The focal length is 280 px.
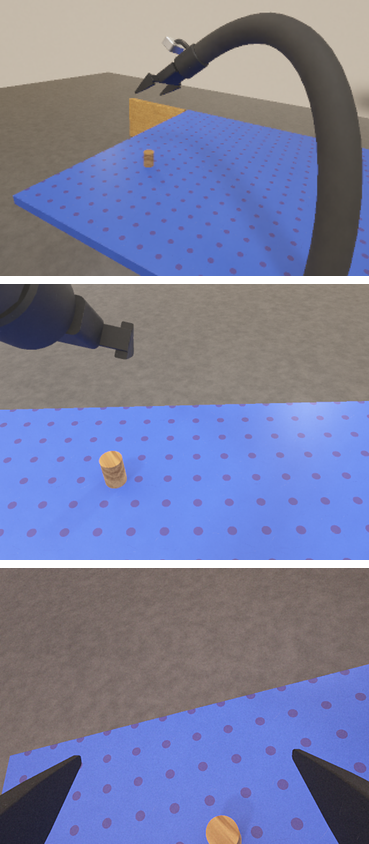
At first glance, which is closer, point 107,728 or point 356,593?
point 107,728

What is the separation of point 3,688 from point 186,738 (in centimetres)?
173.3

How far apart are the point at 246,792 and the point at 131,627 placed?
1.588 metres

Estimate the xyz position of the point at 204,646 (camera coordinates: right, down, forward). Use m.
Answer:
(0.109, -0.331, 1.544)

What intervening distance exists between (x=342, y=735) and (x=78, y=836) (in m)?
0.380

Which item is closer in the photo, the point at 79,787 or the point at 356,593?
the point at 79,787

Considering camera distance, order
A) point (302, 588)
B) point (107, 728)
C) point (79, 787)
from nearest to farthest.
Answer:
point (79, 787)
point (107, 728)
point (302, 588)

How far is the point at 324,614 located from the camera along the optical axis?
1.473 meters

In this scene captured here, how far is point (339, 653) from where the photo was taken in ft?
4.341

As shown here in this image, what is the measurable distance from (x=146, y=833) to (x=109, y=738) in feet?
0.529

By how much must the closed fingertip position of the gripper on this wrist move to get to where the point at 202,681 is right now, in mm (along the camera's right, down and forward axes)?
(91, -149, 1271)

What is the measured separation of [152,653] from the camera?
1600 mm

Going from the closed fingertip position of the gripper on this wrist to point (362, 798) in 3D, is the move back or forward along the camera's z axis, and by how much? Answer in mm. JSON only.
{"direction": "back", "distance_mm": 57}

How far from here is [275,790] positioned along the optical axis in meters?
0.354

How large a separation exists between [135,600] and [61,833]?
177.9cm

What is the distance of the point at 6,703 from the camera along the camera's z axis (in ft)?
5.411

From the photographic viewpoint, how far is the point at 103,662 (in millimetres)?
1654

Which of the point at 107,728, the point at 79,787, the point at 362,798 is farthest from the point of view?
the point at 107,728

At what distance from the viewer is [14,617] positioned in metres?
2.142

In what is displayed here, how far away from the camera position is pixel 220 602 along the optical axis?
1.704 meters

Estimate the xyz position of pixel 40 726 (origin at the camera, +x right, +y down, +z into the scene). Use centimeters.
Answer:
(-76.7, 10.9, 149.6)

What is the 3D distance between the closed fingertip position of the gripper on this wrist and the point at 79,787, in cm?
32.9

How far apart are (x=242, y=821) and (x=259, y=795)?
38mm

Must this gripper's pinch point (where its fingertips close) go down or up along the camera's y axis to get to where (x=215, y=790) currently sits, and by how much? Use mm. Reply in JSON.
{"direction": "down", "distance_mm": 86}

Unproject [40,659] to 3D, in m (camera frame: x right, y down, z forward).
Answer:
(-0.924, -0.302, 1.802)

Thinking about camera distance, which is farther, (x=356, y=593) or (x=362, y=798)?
(x=356, y=593)

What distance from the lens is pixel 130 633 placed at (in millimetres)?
1740
